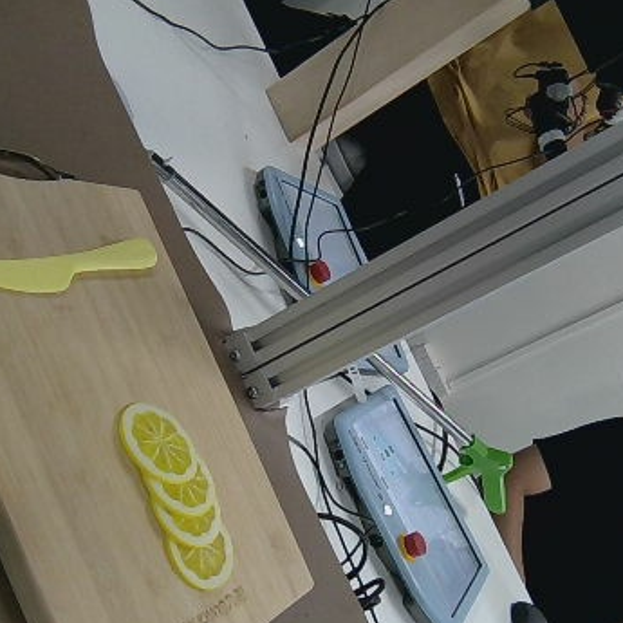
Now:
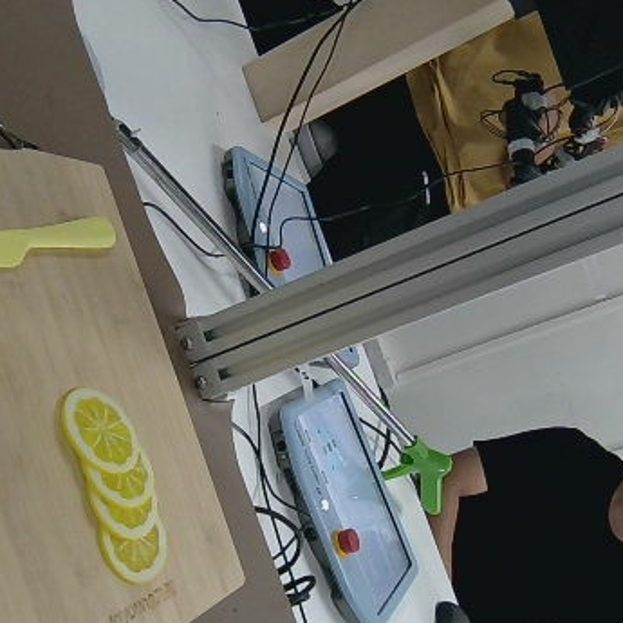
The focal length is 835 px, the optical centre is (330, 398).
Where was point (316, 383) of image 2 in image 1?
[368, 391]
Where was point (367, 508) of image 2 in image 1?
[431, 512]
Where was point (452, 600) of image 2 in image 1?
[527, 600]
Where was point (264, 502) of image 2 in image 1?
[326, 510]
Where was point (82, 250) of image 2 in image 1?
[125, 271]
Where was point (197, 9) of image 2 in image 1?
[216, 39]
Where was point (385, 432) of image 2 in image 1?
[442, 435]
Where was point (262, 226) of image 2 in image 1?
[300, 241]
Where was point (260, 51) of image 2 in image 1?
[282, 72]
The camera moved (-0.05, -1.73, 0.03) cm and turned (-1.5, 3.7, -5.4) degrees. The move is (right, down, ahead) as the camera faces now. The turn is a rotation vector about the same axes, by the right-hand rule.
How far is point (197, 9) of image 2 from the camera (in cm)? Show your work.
Match in image 1: (216, 39)
Lens distortion: small
Without the rotation = (216, 39) rotated by (1.5, -3.7, 5.4) degrees = (195, -3)
Parallax in y = -3 - 9 = -12 px
Pixels from centre = -3 - 398 = -401 px
Depth = (focal length × move down - pixels from centre × move ahead) / parallax = (835 × (-1.73) - (-401) × 0.03) / (-12) = (-1444.55 - (-12.03)) / (-12) = -1432.52 / (-12) = 119.4 cm
